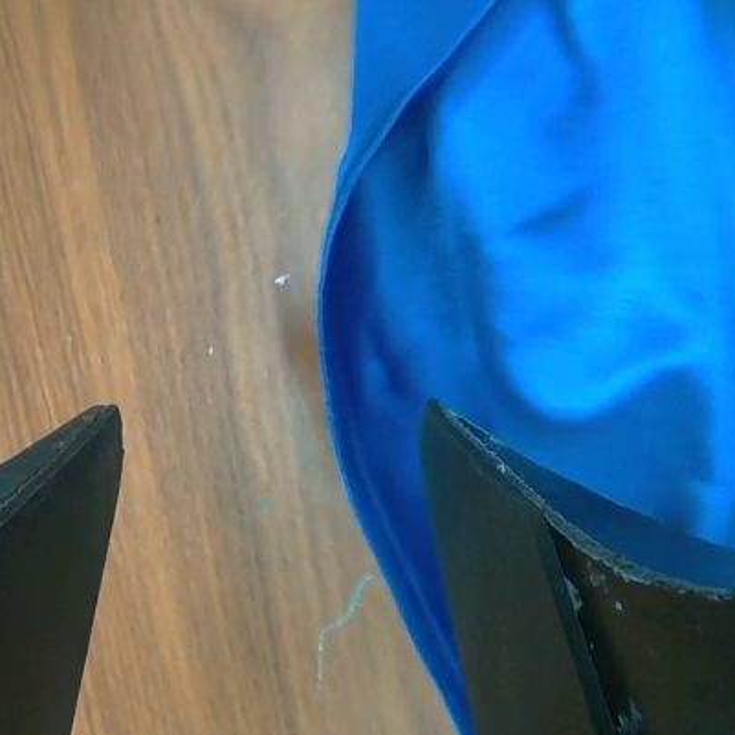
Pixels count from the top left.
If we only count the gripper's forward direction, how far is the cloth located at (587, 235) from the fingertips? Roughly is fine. approx. 3 cm
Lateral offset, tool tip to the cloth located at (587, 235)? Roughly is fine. right 7 cm
